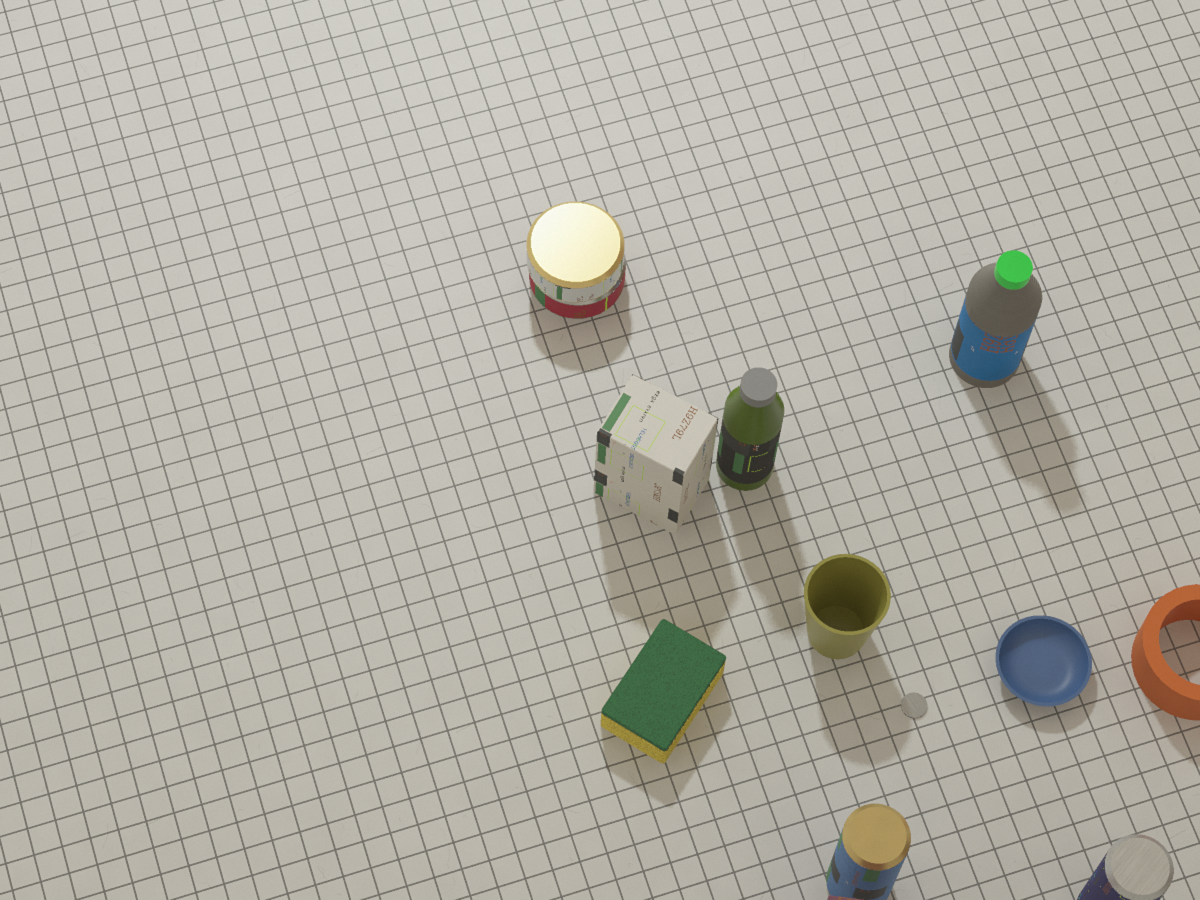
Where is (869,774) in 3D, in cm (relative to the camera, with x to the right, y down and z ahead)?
(22.2, 26.7, 234.1)

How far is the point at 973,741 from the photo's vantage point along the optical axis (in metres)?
2.355

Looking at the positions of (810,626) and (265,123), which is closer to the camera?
(810,626)

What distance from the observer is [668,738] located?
7.574 feet

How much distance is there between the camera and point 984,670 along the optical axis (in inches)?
93.74

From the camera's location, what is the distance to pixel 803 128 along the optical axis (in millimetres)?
2593

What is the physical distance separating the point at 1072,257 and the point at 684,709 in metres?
0.568

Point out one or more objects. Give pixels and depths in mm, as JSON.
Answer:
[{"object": "bottle", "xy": [996, 321], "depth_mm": 2380}]

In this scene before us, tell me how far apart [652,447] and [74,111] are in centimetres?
65.6

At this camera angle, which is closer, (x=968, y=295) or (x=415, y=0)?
(x=968, y=295)

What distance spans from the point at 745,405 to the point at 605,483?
157mm

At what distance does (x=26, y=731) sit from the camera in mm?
2337

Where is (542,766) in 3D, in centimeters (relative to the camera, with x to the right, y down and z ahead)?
(-4.7, 26.0, 233.6)

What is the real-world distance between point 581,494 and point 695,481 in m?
0.112

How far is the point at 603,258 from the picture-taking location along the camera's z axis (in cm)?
245.3

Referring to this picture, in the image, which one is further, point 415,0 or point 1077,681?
point 415,0

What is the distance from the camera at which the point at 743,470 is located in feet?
7.889

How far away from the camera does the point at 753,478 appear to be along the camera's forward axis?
2.420 meters
